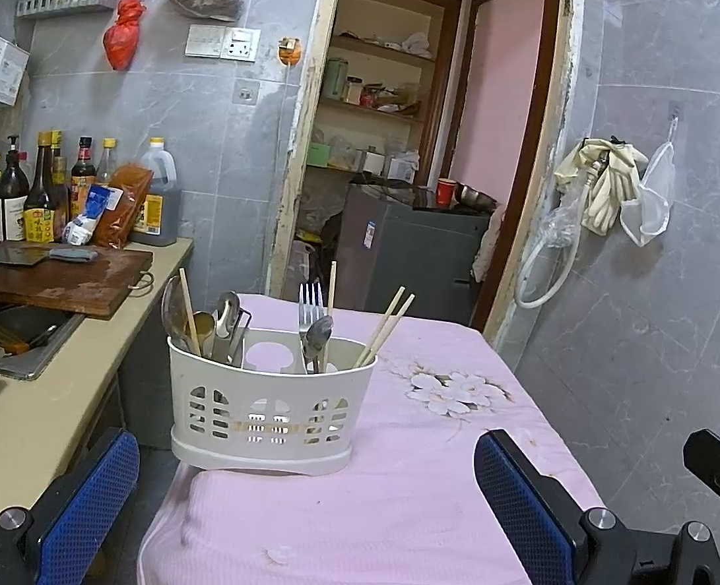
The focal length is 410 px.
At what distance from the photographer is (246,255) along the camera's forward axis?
1018 millimetres

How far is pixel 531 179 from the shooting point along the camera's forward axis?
1.141m

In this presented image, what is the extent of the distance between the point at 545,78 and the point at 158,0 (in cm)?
111.0

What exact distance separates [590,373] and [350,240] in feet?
3.652

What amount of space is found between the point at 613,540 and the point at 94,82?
1.135m

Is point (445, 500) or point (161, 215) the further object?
point (161, 215)

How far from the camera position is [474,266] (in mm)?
1572

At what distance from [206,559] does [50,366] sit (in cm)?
32.2

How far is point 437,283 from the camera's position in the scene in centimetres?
158.4

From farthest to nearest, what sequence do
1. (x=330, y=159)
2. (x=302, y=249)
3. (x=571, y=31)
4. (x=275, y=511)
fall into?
(x=330, y=159)
(x=302, y=249)
(x=571, y=31)
(x=275, y=511)

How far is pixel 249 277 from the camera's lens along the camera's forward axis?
104.2cm

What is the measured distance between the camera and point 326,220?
2.205 m

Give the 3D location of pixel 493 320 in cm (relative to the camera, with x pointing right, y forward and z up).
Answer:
(44.1, 129.1, -8.6)

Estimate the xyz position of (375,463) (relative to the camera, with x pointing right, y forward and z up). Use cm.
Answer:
(2.0, 41.6, -18.5)

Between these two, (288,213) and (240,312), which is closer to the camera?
(240,312)

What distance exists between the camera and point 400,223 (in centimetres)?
144.2

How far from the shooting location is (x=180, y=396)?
1.077 feet

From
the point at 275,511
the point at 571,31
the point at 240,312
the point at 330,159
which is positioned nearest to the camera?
the point at 275,511

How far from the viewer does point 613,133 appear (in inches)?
37.42

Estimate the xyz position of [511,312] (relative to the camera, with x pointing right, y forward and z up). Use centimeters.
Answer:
(48.6, 123.6, -5.8)

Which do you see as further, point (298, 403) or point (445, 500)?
point (445, 500)

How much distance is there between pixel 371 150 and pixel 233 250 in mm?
1469

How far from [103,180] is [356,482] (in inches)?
35.13
